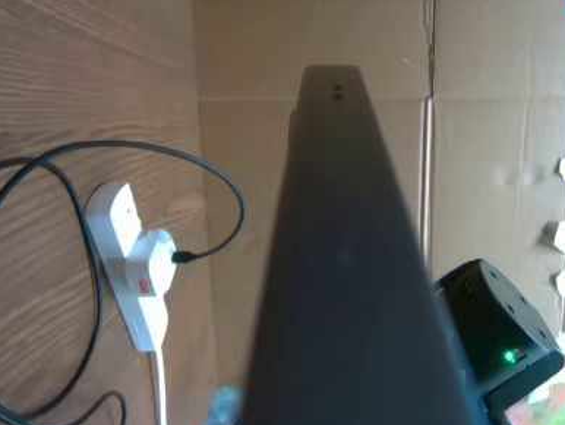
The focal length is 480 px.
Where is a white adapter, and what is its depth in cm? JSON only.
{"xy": [135, 251], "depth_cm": 46.5}
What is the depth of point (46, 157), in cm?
35.6
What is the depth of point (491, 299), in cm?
23.4
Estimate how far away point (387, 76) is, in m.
0.910
